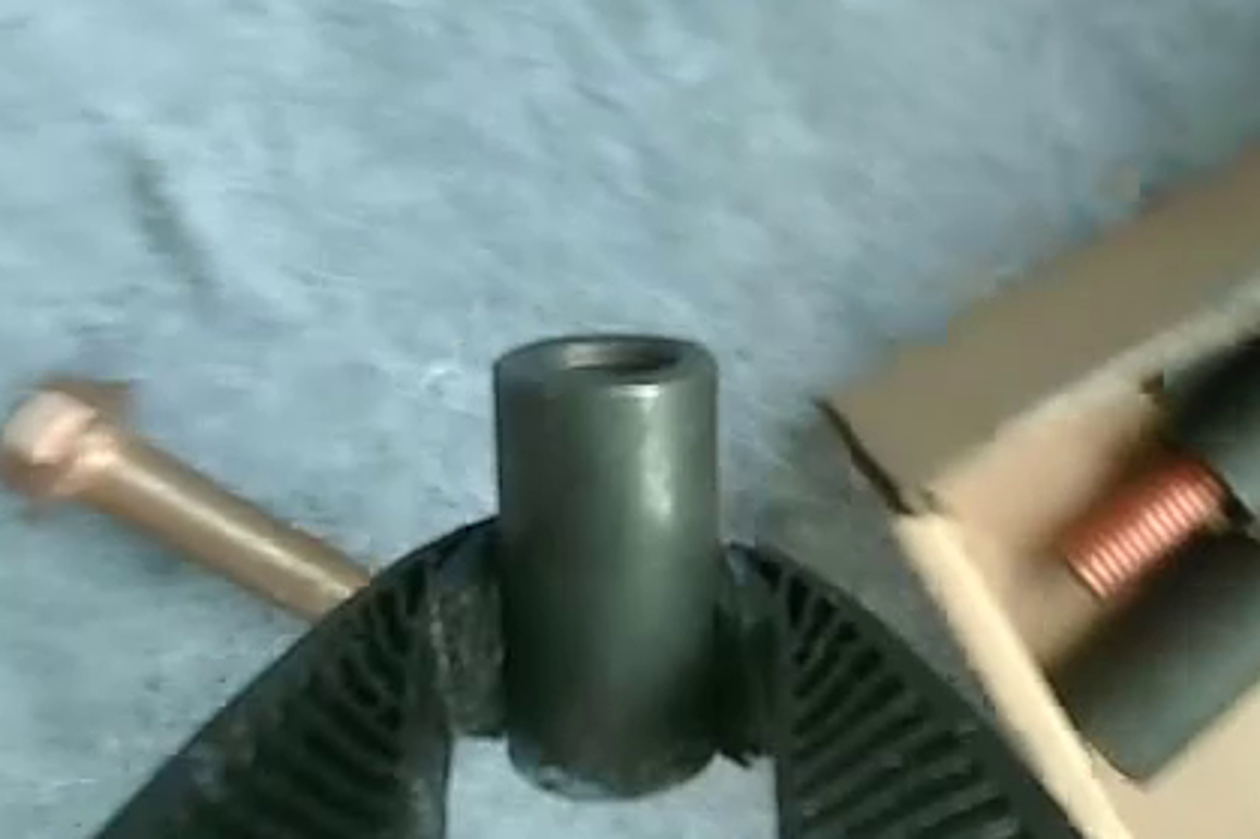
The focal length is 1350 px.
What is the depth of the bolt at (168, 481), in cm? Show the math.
Actual size ≈ 4.5 cm
Endpoints: (13, 413), (355, 563)
Size in pixels = √((355 - 13)² + (563 - 413)²) = 373 px
Distance from the camera = focal length × actual size / size in pixels = 1350 × 4.5 / 373 = 16.3 cm
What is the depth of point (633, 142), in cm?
17.5
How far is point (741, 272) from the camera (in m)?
0.179
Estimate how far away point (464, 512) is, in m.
0.181
